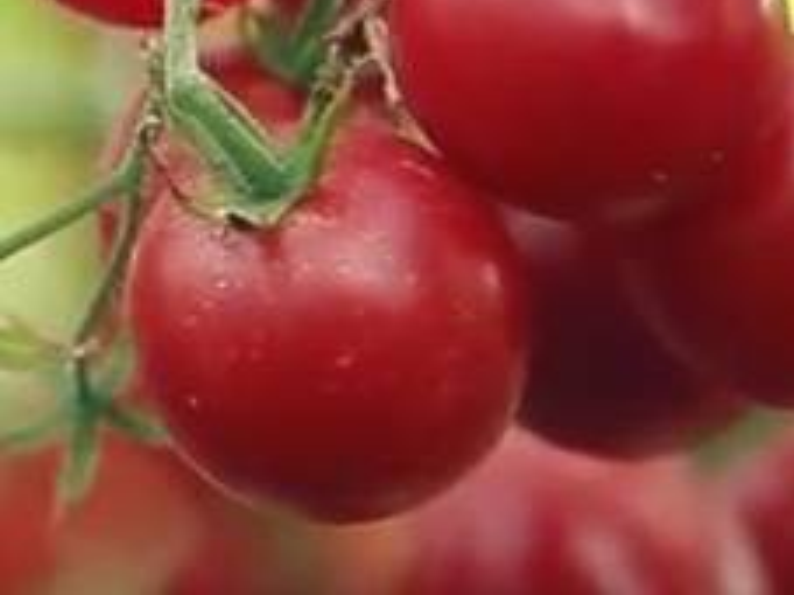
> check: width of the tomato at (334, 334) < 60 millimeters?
yes
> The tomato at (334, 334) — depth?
It's roughly 18.3 inches from the lens.
